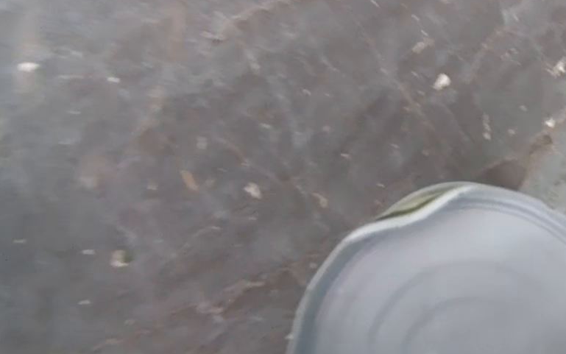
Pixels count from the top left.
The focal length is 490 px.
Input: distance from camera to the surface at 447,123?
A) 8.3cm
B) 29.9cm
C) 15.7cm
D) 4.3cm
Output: C
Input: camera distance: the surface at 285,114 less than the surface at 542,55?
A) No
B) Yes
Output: A
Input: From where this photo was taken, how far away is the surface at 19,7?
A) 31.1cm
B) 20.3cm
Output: B
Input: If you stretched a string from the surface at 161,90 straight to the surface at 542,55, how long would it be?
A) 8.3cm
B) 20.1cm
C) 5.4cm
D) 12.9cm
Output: D
